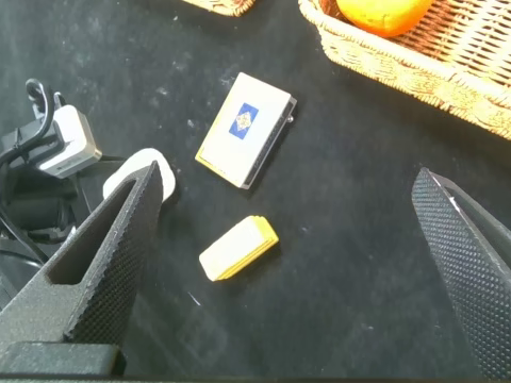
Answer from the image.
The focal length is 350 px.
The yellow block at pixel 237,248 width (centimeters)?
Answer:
I'd say 3.4 cm.
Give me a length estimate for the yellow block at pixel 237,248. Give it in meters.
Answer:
My estimate is 0.072 m.
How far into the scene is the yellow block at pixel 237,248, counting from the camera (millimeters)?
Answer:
The depth is 303 mm.
